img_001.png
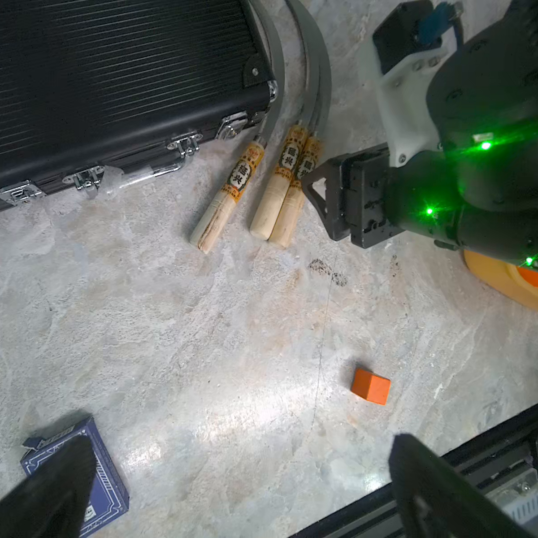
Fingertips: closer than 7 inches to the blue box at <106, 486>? No
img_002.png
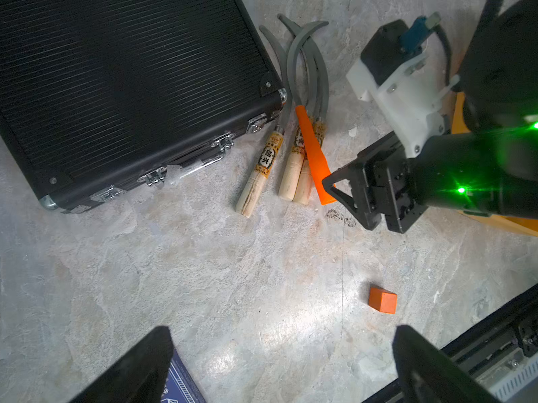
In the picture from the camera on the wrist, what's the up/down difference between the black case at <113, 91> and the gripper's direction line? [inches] up 3.2
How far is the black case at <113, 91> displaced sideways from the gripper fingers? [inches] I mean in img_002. left 7.2
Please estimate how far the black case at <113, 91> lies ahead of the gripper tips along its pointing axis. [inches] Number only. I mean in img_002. 8.3
